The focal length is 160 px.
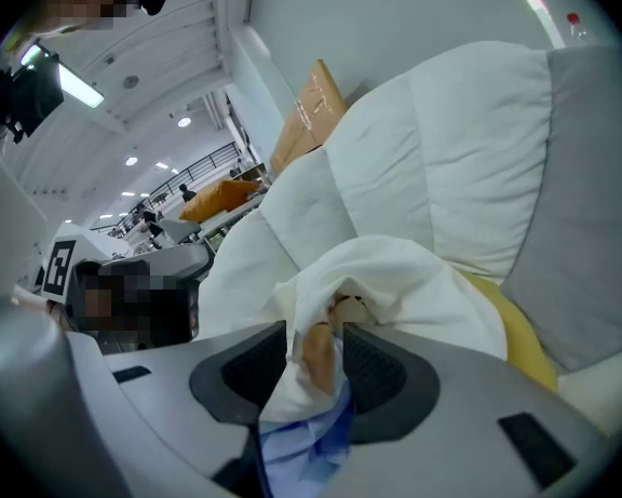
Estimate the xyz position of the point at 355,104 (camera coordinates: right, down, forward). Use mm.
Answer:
(110, -354, 307)

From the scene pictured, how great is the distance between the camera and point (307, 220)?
360 millimetres

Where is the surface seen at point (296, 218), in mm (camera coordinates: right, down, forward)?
(-34, -70, 370)

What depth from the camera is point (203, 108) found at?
3557mm

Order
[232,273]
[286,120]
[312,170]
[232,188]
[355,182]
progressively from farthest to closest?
[286,120]
[232,188]
[312,170]
[232,273]
[355,182]

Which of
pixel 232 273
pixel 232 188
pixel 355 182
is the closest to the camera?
pixel 355 182

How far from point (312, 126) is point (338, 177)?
0.969 metres

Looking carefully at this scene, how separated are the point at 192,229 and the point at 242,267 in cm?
141.1

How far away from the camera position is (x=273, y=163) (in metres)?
2.387

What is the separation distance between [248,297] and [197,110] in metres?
6.536

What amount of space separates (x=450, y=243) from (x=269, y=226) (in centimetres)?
39.7

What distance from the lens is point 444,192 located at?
7.12 inches

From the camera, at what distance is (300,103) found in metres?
0.930

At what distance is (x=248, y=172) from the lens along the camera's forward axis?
8.328 feet

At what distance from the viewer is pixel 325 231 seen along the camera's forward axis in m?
0.347

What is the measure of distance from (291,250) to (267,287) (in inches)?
4.16

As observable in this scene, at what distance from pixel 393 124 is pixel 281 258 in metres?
0.358

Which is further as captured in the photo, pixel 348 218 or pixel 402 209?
pixel 348 218

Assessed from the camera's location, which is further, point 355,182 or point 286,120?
point 286,120

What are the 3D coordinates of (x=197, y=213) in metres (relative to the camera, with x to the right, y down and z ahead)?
(-0.665, -0.203, 0.820)

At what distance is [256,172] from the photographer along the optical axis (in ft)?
8.617

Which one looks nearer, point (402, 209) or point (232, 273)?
point (402, 209)

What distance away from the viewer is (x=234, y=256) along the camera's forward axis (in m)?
0.363
